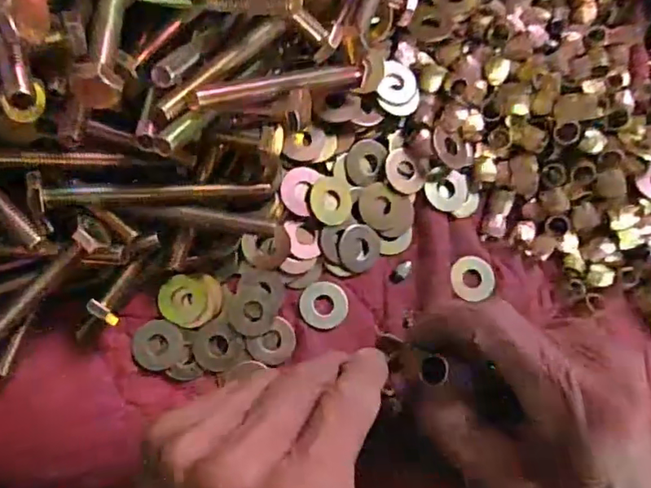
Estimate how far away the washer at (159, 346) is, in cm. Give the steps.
Edges: (131, 348), (187, 348)
True size ≈ 2.8 cm
Size in the image = 187 - 131 = 56 px
Focal length ≈ 530 px
Depth = focal length * true size / size in the image = 530 * 2.8 / 56 = 26.5 cm
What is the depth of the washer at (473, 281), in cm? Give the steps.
Edges: (473, 255), (473, 302)
True size ≈ 2.5 cm
Size in the image = 302 - 255 = 47 px
Depth = focal length * true size / size in the image = 530 * 2.5 / 47 = 28.2 cm
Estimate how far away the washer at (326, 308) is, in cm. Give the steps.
Edges: (298, 305), (349, 305)
True size ≈ 2.6 cm
Size in the image = 349 - 298 = 51 px
Depth = focal length * true size / size in the image = 530 * 2.6 / 51 = 27.0 cm
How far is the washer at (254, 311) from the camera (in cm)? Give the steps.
Edges: (264, 289), (241, 334)
True size ≈ 2.6 cm
Size in the image = sqrt((264 - 241)^2 + (334 - 289)^2) = 51 px
Depth = focal length * true size / size in the image = 530 * 2.6 / 51 = 27.0 cm
